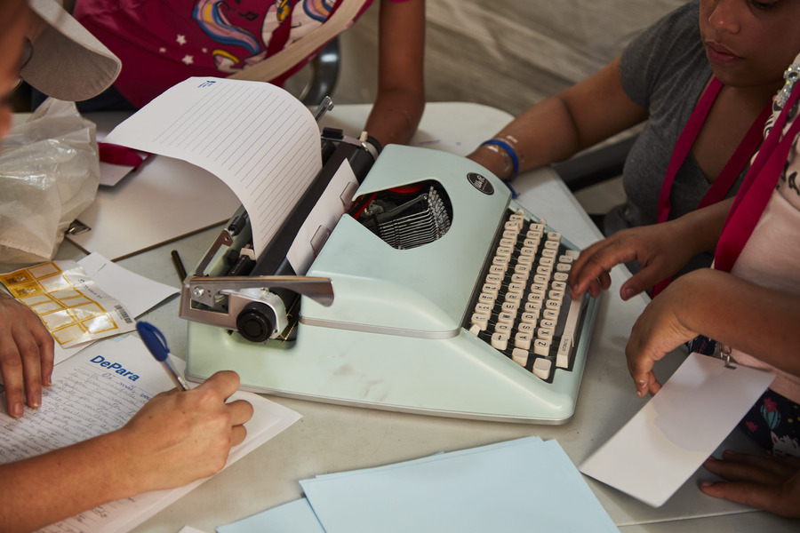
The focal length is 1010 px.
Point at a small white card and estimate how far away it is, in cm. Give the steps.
Location: (676, 428)
Endpoints: (611, 485), (749, 368)
Size in the image = sqrt((749 - 611)^2 + (485 - 368)^2) = 181 px
Actual size ≈ 13.7 cm
Distance from the camera = focal length * actual size / size in the image = 1010 * 13.7 / 181 = 76.4 cm
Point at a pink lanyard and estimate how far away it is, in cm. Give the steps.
Location: (726, 171)
Endpoints: (650, 293), (721, 82)
Size in the image = sqrt((721 - 650)^2 + (293 - 82)^2) = 223 px
Actual size ≈ 22.2 cm
Distance from the camera = focal length * actual size / size in the image = 1010 * 22.2 / 223 = 100.5 cm
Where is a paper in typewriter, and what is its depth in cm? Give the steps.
Location: (235, 141)
Endpoints: (148, 104), (315, 175)
Size in the image = sqrt((315 - 148)^2 + (175 - 104)^2) = 181 px
Actual size ≈ 14.2 cm
Distance from the camera = focal length * actual size / size in the image = 1010 * 14.2 / 181 = 79.2 cm
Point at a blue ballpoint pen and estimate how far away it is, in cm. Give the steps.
Location: (159, 350)
Endpoints: (140, 321), (185, 390)
Size in the image = sqrt((185 - 140)^2 + (390 - 321)^2) = 82 px
Actual size ≈ 5.8 cm
Distance from the camera = focal length * actual size / size in the image = 1010 * 5.8 / 82 = 71.4 cm
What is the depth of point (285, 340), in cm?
79.6
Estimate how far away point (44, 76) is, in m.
0.86
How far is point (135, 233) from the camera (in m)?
0.99
